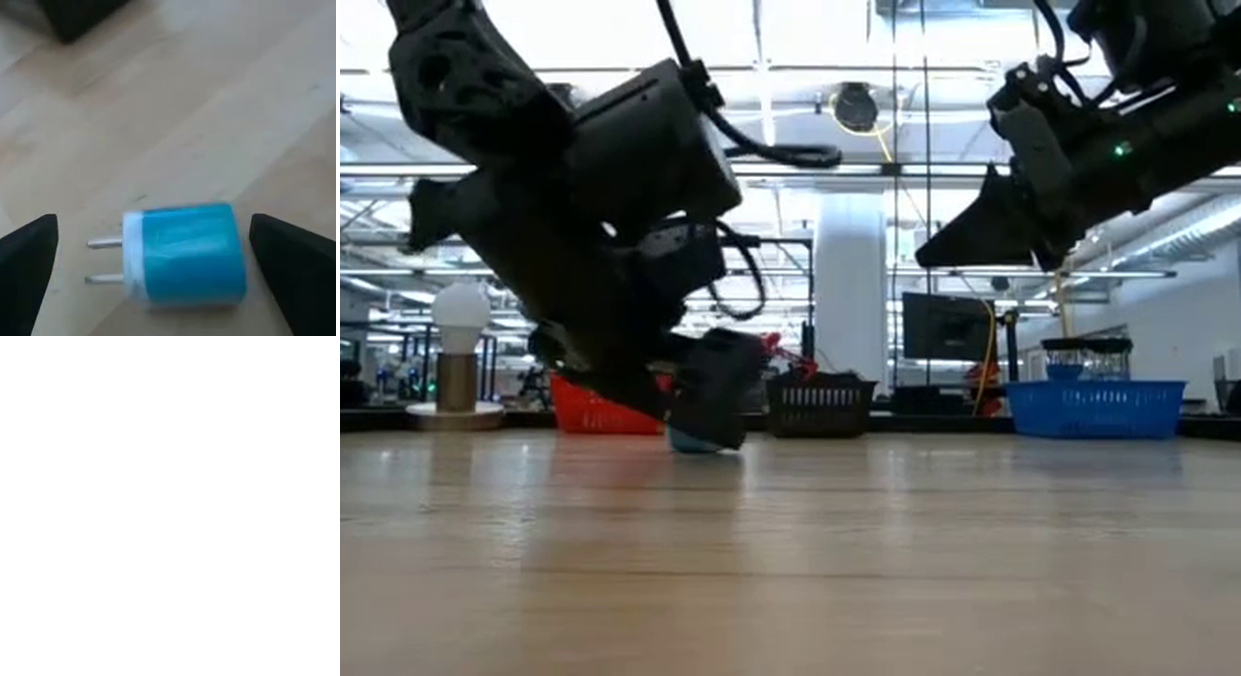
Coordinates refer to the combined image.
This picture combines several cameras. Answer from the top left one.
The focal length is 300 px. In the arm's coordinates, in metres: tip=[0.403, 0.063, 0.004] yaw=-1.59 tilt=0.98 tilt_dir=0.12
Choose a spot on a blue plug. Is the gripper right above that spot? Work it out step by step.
Blue plug: at (183, 254)
Where the gripper would land: (152, 224)
Offset right in the image ≈ 0.010 m
Offset up in the image ≈ -0.017 m
Image right, in the arm's axes = (cos(yaw), sin(yaw)) = (cos(-1.59), sin(-1.59)) = (-0.019, -1.000)
Image up, in the arm's axes = (-sin(yaw), cos(yaw)) = (1.000, -0.019)
Move = offset right * image right + offset up * image up = 0.010 * (-0.019, -1.000) + (-0.017) * (1.000, -0.019) = (-0.017, -0.010) m
Target = tip + move = (0.403, 0.063) + (-0.017, -0.010) = (0.386, 0.053) m
Distance to move = sqrt((-0.017)^2 + (-0.010)^2) = 0.01972 m
Lined up (within 0.02 m)? 0.01972 < 0.02, so yes
